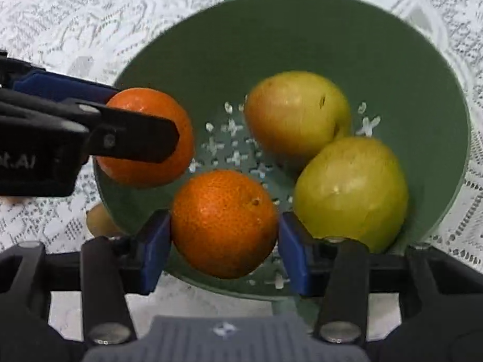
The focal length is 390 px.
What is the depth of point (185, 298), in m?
0.220
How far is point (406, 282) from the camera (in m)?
0.080
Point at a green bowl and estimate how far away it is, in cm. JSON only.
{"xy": [404, 92], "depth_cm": 22.2}
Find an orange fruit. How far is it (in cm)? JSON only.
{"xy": [224, 219], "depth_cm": 13.2}
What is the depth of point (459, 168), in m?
0.152
